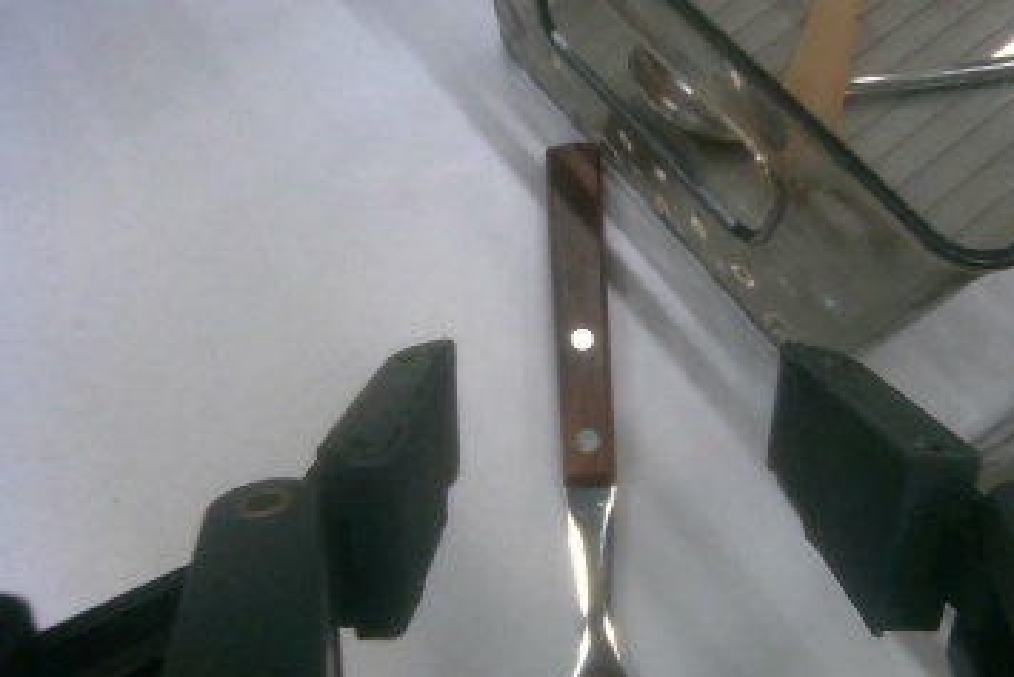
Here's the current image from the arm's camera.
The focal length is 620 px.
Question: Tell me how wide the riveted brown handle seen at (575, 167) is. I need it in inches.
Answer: Something like 0.5 in.

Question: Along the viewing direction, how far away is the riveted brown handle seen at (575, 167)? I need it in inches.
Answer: Roughly 7.1 in.

